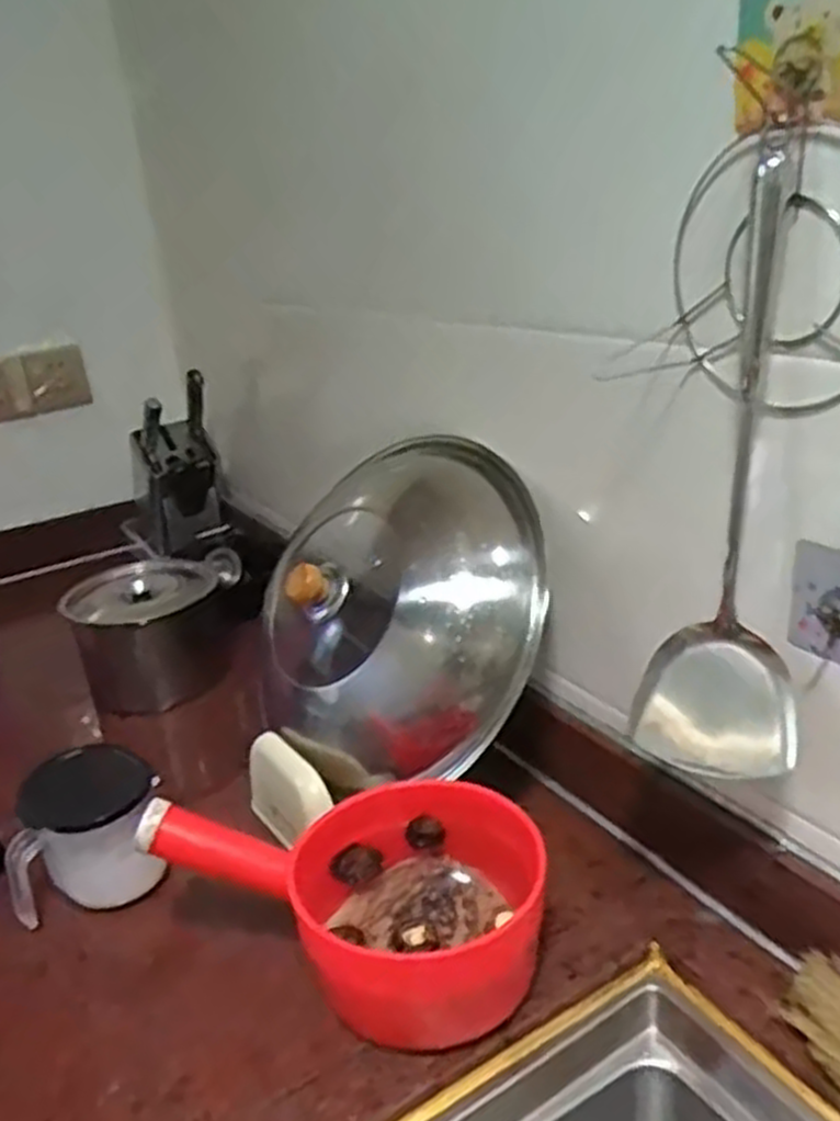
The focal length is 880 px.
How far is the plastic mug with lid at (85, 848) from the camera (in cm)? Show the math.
Edges: (91, 744), (90, 910)
Real span: about 14.3 cm
Apparent span = sqrt((91 - 90)^2 + (910 - 744)^2) = 166 px
Distance from the camera = focal length * real span / apparent span = 880 * 14.3 / 166 = 75.8 cm
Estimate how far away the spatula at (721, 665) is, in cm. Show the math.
Edges: (762, 136), (762, 781)
Real span: about 37.2 cm
Apparent span = 781 - 136 = 645 px
Distance from the camera = focal length * real span / apparent span = 880 * 37.2 / 645 = 50.8 cm
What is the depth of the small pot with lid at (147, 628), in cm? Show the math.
Edges: (57, 610), (236, 610)
Real span: about 22.9 cm
Apparent span = 236 - 57 = 179 px
Distance from the camera = focal length * real span / apparent span = 880 * 22.9 / 179 = 112.6 cm
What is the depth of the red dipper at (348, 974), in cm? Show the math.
Edges: (135, 840), (545, 842)
Real span: about 29.0 cm
Apparent span = sqrt((545 - 135)^2 + (842 - 840)^2) = 410 px
Distance from the camera = focal length * real span / apparent span = 880 * 29.0 / 410 = 62.2 cm
